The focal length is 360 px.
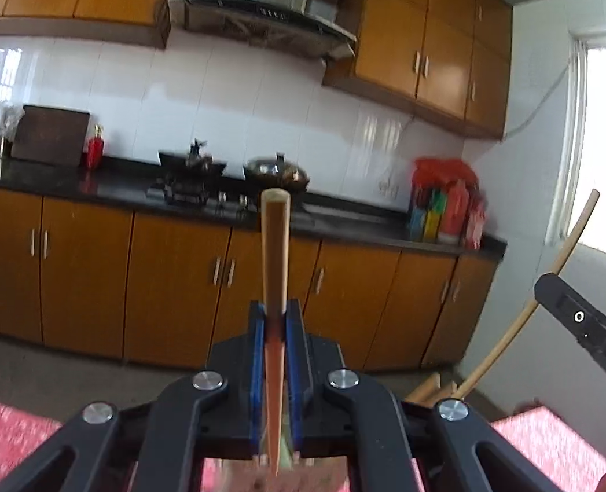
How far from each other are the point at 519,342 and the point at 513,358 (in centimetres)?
9.6

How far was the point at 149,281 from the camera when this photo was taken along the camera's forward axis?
1280 mm

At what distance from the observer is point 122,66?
1.47 meters

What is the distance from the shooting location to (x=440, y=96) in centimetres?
168.5

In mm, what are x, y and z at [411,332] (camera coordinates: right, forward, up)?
(575, 1775, -456)

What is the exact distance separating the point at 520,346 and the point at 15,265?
2430mm

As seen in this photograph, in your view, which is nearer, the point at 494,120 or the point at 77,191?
the point at 77,191

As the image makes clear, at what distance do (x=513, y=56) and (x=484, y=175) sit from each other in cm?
83.3

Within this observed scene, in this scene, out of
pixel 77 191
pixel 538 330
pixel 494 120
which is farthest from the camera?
pixel 494 120

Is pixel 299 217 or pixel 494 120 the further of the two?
pixel 494 120

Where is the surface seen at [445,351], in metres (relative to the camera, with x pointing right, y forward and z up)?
(0.843, 1.917, -0.622)

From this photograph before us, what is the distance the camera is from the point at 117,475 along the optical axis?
0.06 m

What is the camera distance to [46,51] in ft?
4.26

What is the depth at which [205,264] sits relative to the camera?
4.372 feet

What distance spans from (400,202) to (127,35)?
1.83 meters

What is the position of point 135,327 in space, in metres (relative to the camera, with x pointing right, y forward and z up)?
(-0.680, 1.317, -0.345)

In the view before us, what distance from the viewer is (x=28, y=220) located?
105.0cm

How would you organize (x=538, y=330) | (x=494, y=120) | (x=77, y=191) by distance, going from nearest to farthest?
(x=77, y=191) → (x=538, y=330) → (x=494, y=120)

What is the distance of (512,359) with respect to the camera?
1.65 metres

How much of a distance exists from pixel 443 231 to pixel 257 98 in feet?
4.18

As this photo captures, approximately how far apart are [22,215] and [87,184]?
0.30 m

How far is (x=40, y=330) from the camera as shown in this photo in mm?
1181
